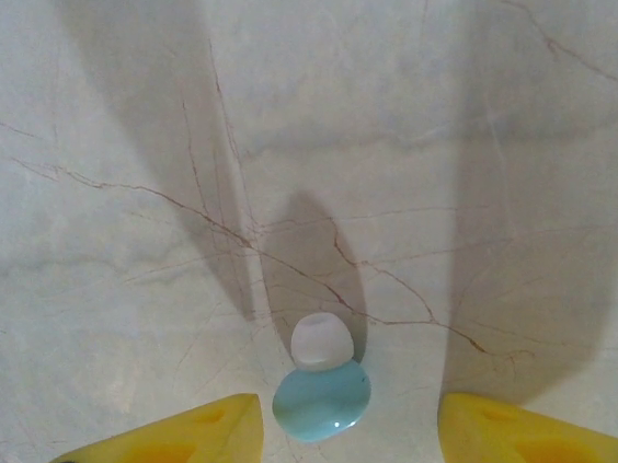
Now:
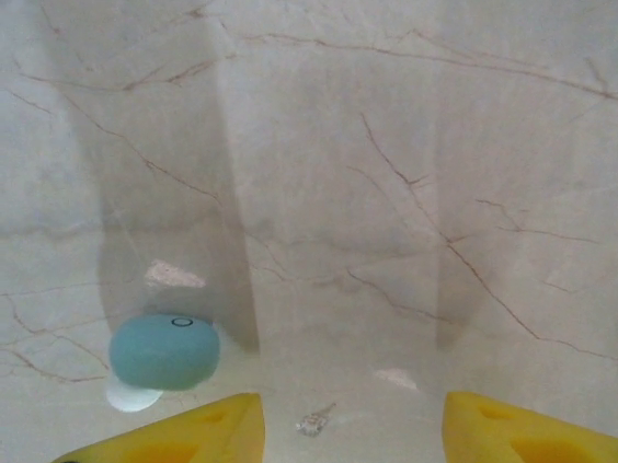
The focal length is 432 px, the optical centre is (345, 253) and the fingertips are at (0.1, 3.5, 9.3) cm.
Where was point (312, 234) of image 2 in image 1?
out of view
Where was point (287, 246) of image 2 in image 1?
out of view
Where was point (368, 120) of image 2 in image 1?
out of view
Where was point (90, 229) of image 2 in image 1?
[448, 137]
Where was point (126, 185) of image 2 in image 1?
[511, 76]
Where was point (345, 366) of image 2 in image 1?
out of view
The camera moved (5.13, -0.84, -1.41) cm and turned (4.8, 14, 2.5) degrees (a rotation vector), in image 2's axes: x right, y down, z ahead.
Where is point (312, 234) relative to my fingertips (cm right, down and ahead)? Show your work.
Match in image 1: out of view, so can't triangulate
Estimated depth ~ 8.8 cm
Right of the camera = (x - centre x) * depth / focal length = (312 - 345) * 8.8 / 432 = -0.7 cm
Down from the camera = (y - centre y) * depth / focal length = (234 - 253) * 8.8 / 432 = -0.4 cm
From the fingertips = (right, down, depth) - fingertips = (-0.7, -0.4, 8.8) - (0.1, 3.5, 9.3) = (-0.8, -3.9, -0.5) cm
Between the fingers? no
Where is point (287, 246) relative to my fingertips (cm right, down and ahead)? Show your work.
Match in image 1: out of view, so can't triangulate
Estimated depth ~ 8.9 cm
Right of the camera = (x - centre x) * depth / focal length = (287 - 345) * 8.9 / 432 = -1.2 cm
Down from the camera = (y - centre y) * depth / focal length = (246 - 253) * 8.9 / 432 = -0.1 cm
From the fingertips = (right, down, depth) - fingertips = (-1.2, -0.1, 8.9) - (0.1, 3.5, 9.3) = (-1.3, -3.6, -0.4) cm
Between the fingers? no
